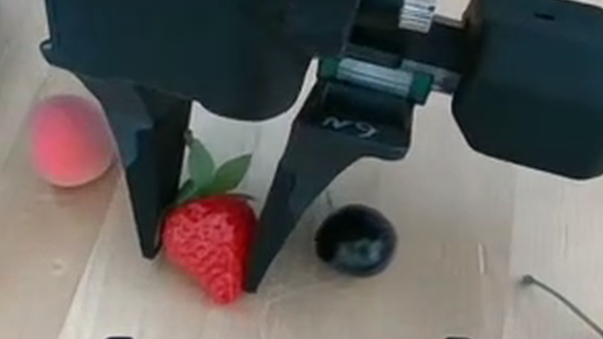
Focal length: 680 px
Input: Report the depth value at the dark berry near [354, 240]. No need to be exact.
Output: 21cm
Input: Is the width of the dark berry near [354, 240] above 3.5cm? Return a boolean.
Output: false
